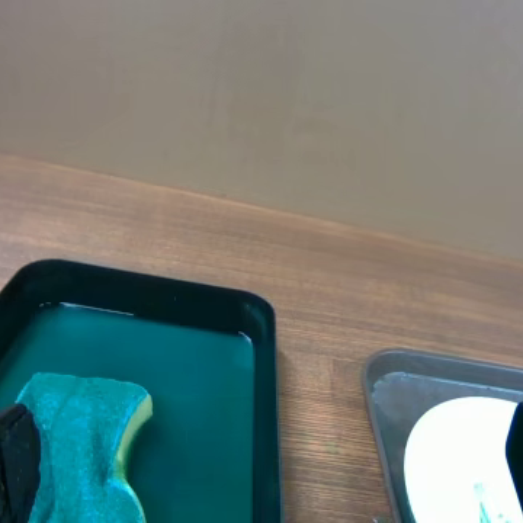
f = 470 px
- jaw tip to the tray at x=84, y=320 distance (cm): 29.1
- the green sponge depth along approach from the fingertips (cm): 11.8
- required lateral move for the green sponge: left
